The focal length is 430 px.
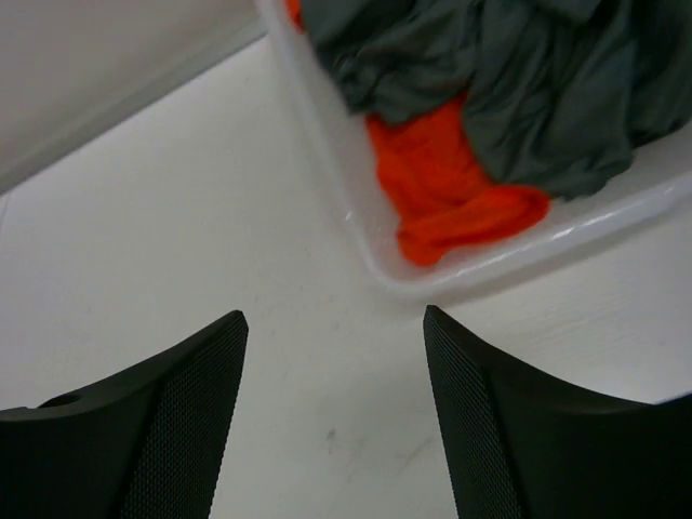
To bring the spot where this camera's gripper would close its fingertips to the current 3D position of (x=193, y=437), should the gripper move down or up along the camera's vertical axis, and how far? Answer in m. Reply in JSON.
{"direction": "down", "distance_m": 0.022}

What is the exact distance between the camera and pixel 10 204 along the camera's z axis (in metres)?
0.57

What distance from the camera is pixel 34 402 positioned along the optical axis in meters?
0.55

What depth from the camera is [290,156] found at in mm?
451

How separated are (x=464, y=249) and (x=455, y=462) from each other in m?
0.22

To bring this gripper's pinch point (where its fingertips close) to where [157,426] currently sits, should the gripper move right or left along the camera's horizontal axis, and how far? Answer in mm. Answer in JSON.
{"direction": "left", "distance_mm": 32}

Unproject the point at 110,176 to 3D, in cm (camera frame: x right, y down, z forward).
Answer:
(-29.3, -10.7, 52.1)

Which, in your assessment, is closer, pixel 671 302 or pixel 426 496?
pixel 671 302

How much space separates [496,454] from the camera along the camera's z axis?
0.08 m

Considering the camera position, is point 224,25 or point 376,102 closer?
point 376,102

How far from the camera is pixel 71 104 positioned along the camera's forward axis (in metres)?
0.52

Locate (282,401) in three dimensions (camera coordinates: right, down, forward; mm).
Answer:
(-68, 146, 447)

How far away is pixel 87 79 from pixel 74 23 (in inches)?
3.37

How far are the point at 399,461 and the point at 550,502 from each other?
0.38 metres

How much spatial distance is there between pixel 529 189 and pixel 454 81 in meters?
0.10

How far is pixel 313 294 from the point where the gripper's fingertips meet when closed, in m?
0.29

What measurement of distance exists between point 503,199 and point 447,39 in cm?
12.8

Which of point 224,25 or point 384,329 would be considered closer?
point 384,329

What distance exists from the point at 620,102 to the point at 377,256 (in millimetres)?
201

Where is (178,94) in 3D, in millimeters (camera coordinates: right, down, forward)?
(-198, -198, 494)

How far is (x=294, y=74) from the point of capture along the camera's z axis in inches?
12.92

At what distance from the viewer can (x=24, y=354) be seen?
557 millimetres

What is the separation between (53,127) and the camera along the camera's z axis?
541 mm

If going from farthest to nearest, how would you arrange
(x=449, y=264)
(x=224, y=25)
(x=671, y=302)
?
1. (x=224, y=25)
2. (x=671, y=302)
3. (x=449, y=264)

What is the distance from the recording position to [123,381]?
0.09 meters

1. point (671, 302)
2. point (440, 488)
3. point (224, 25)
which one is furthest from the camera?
point (224, 25)

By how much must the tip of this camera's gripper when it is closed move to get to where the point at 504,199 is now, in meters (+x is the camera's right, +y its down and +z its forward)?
(0.129, -0.070, 0.186)
